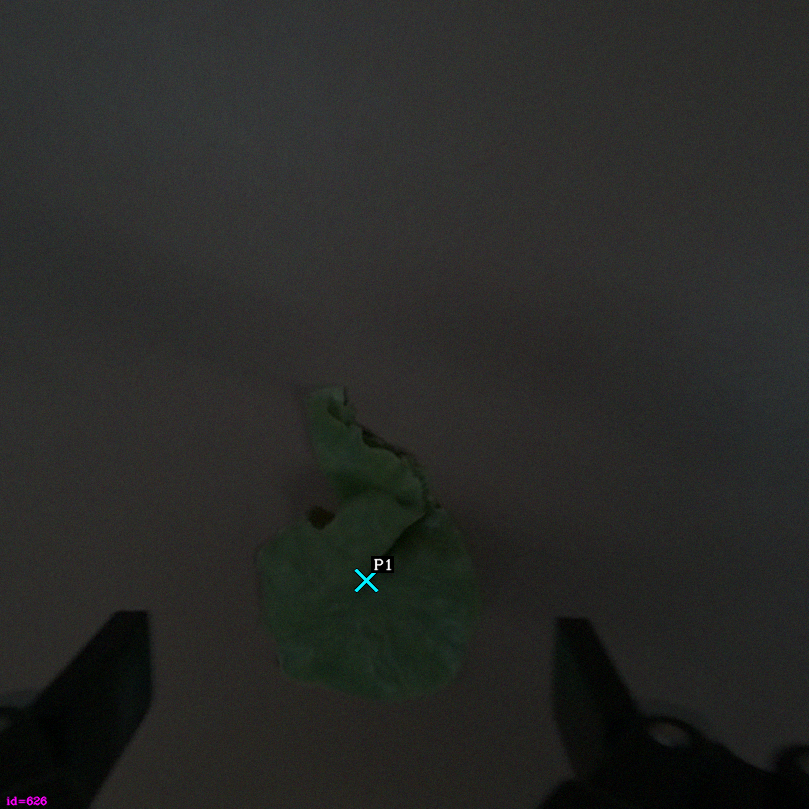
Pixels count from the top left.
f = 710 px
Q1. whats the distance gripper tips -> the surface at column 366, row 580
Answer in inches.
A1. 5.9 inches

